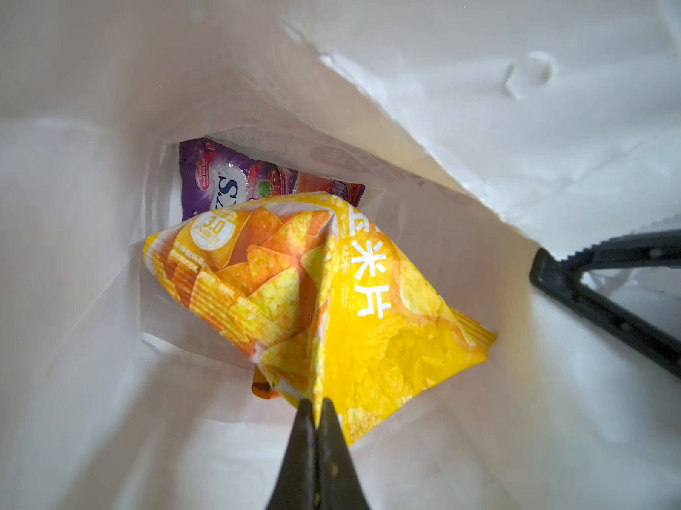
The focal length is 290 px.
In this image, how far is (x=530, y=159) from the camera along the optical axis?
7.9 centimetres

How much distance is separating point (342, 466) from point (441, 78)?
8.6 cm

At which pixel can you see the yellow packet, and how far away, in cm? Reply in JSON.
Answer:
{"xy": [348, 309], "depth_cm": 11.3}

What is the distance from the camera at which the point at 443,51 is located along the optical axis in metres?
0.06

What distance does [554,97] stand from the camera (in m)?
0.07

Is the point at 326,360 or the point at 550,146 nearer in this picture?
the point at 550,146

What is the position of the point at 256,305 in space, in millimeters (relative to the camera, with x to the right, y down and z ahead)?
(-33, 18, 110)

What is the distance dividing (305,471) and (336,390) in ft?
0.12

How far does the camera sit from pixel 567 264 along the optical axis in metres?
0.11

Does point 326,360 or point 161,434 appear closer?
point 326,360

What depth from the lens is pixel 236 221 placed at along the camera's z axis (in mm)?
124

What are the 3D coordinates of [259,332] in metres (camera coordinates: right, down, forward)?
(-0.032, 0.028, 0.109)

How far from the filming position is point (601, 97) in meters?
0.07

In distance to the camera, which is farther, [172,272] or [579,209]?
[172,272]

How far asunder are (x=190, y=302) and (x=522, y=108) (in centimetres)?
12.4

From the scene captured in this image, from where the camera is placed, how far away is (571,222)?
0.09 metres

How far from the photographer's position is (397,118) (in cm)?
7.2

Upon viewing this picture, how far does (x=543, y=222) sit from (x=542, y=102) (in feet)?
0.12

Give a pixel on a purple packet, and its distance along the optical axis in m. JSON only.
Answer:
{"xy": [225, 181], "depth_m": 0.225}
